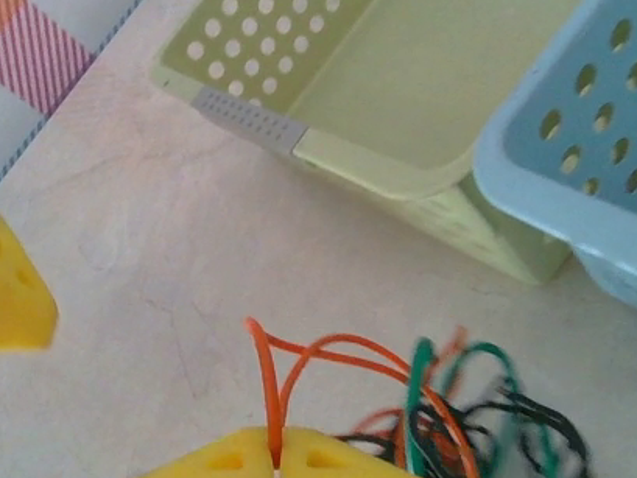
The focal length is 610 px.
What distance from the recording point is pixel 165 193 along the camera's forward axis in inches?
15.56

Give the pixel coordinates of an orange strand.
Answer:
(299, 368)

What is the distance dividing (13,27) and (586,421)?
2.063 feet

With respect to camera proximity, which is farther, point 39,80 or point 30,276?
point 39,80

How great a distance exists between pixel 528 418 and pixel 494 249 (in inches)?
2.12

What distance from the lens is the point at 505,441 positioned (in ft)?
0.659

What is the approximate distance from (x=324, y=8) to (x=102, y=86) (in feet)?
0.965

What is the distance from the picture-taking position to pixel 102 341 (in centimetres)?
35.5

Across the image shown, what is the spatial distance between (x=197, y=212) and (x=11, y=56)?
0.388 metres

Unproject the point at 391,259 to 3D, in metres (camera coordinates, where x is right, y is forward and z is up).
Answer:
(0.030, 0.263, -0.008)

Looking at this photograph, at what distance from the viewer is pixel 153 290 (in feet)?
1.152

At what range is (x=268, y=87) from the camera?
34.1 cm

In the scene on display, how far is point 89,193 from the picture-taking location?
46.0cm

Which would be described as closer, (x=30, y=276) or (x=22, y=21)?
(x=30, y=276)

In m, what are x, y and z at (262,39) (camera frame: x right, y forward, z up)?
(-0.031, 0.329, 0.108)

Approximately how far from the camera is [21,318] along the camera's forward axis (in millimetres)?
160

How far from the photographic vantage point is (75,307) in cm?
39.1

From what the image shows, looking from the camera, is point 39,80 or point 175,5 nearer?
point 175,5
